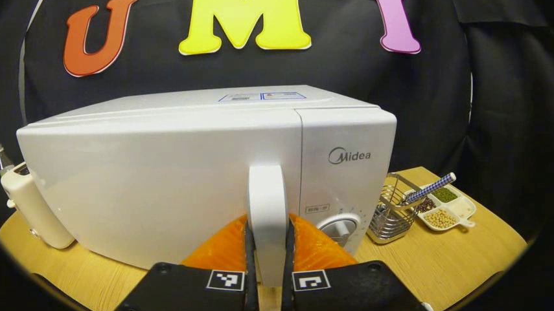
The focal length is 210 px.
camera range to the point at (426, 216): 0.29 m.
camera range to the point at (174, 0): 0.35 m.
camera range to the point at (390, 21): 0.43 m.
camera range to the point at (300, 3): 0.42 m.
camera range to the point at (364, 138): 0.13 m.
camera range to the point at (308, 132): 0.12 m.
